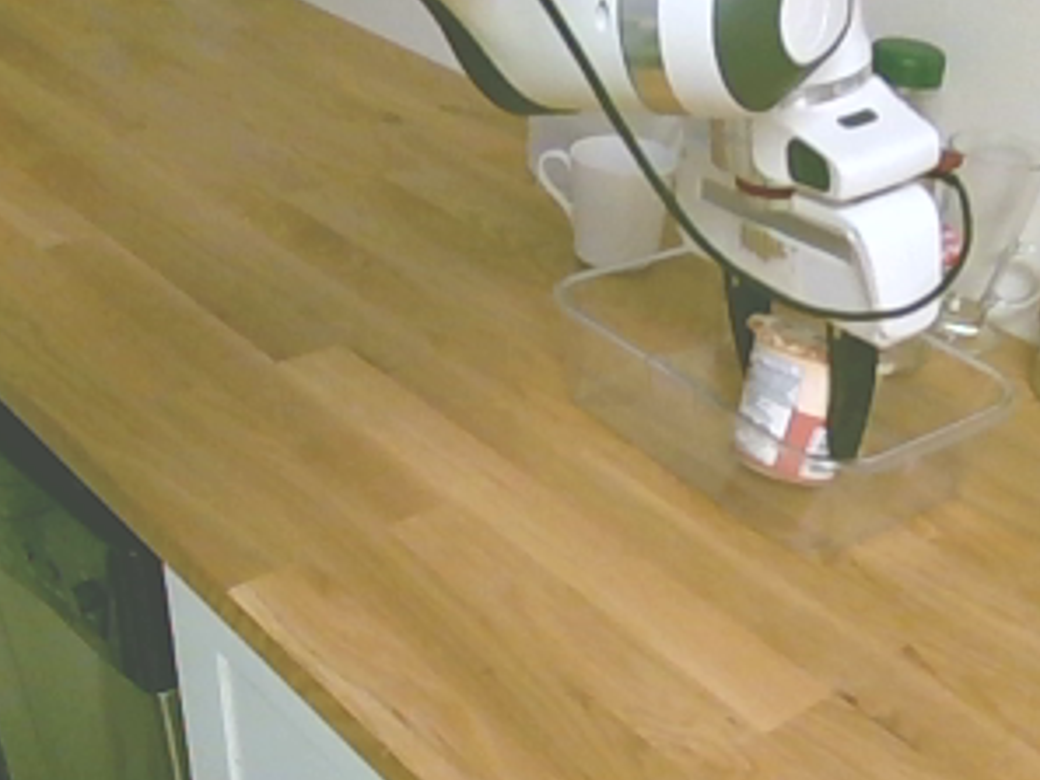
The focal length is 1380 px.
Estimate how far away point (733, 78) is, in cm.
59.0
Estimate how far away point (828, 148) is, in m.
0.665
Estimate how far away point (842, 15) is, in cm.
62.0
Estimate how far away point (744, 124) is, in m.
0.695
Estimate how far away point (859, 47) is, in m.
0.680
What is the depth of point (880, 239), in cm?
67.1
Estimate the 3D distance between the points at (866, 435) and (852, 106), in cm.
19.1
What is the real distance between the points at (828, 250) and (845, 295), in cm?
2.5
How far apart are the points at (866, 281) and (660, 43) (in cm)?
16.9
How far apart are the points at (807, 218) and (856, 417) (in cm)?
11.9
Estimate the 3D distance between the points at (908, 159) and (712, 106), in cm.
11.3
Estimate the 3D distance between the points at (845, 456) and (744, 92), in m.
0.257
